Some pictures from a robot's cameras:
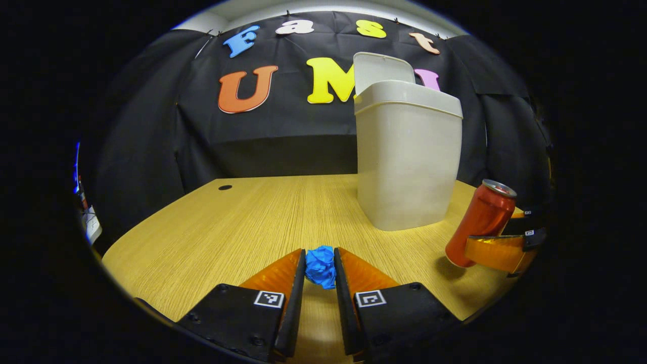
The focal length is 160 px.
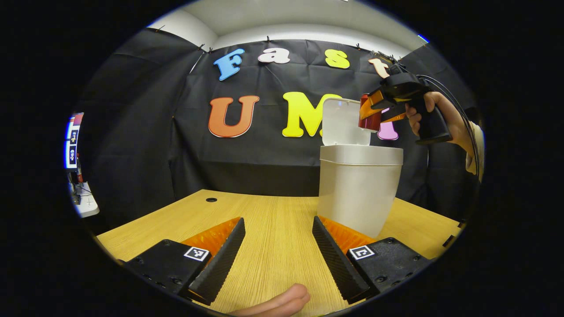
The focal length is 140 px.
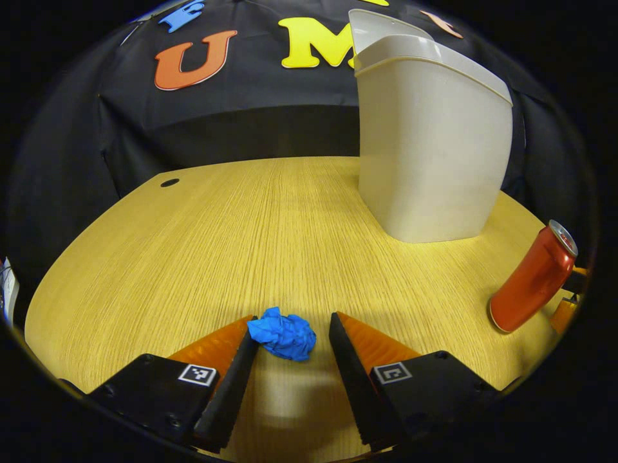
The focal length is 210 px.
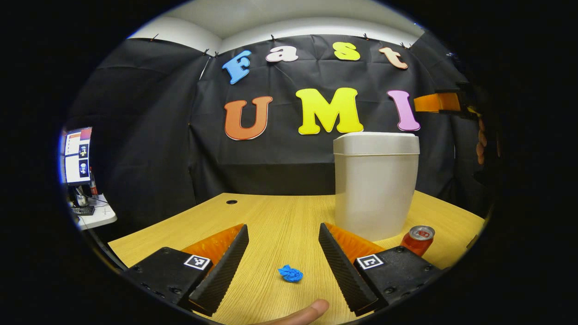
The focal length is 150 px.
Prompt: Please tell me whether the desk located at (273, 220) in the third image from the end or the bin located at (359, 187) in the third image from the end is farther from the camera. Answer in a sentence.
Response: The desk is the more distant one.

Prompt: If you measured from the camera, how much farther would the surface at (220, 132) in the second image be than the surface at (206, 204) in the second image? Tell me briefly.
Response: Roughly 15.4 centimeters farther from the camera.

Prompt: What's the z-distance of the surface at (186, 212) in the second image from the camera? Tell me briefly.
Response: Maybe 39.5 centimeters.

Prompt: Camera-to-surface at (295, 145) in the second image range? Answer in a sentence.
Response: I'd say 67.5 centimeters.

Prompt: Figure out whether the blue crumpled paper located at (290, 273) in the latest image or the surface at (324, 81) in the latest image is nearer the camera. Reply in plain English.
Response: The blue crumpled paper located at (290, 273) in the latest image, I think.

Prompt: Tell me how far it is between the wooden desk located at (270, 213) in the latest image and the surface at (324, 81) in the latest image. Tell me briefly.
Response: About 77.7 centimeters, straight-line.

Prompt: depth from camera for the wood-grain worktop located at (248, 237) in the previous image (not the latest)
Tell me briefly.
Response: Somewhere near 25.1 centimeters.

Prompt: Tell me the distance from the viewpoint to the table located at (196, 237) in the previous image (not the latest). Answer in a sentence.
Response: Its depth is about 25.6 centimeters.

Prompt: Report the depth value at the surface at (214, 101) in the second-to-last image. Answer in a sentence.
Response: The surface at (214, 101) in the second-to-last image sits about 43.1 centimeters away.

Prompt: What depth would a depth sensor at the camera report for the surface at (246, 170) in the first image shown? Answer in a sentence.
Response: I'd say 64.8 centimeters.

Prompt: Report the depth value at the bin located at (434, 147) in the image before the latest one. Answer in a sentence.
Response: It's 15.2 centimeters away.

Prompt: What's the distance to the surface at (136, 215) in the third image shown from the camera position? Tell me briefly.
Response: 32.2 centimeters or so.

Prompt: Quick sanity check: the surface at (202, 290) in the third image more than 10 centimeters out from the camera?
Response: Yes

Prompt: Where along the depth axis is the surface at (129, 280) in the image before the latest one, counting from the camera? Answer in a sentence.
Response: Its depth is about 18.4 centimeters.

